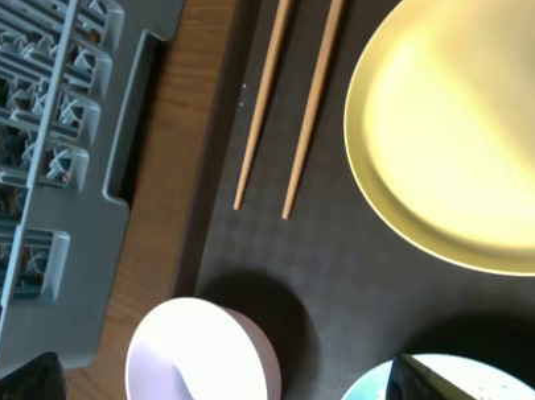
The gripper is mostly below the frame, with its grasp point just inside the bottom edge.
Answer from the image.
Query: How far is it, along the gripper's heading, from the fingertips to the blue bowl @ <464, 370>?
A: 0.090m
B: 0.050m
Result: A: 0.090m
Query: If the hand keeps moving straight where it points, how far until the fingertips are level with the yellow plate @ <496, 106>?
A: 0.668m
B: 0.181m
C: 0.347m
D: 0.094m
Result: B: 0.181m
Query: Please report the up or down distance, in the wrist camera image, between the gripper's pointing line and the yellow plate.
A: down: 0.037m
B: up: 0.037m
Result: B: up: 0.037m
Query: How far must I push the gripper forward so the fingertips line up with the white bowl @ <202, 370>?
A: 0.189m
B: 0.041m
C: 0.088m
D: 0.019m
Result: A: 0.189m
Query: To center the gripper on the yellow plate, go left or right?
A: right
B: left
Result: A: right
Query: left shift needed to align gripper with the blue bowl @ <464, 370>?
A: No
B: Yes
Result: A: No
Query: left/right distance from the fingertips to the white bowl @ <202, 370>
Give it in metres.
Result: Left: 0.015m
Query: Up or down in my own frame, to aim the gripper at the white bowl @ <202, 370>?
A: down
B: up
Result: A: down
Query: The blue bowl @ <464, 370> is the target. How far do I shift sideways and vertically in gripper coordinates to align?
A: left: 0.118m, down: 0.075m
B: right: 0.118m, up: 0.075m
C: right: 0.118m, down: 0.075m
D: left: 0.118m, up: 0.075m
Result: C: right: 0.118m, down: 0.075m
